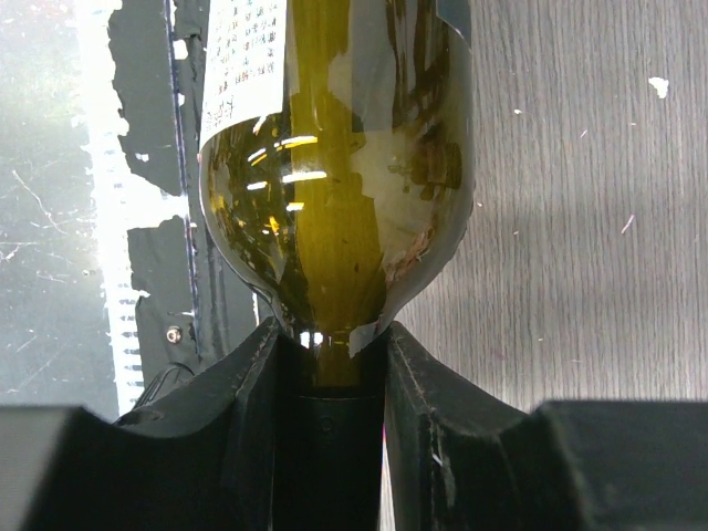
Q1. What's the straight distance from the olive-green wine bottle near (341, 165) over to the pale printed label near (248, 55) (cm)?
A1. About 3.4 centimeters, straight-line.

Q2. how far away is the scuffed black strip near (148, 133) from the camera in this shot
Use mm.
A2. It's about 294 millimeters away.

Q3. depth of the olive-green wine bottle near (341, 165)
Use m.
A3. It's roughly 0.102 meters from the lens.

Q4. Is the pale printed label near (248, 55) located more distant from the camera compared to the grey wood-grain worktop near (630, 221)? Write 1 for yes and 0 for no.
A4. 0

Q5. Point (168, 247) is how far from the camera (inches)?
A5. I'd say 11.7 inches.

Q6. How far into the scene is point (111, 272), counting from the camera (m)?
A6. Maybe 0.310 meters.

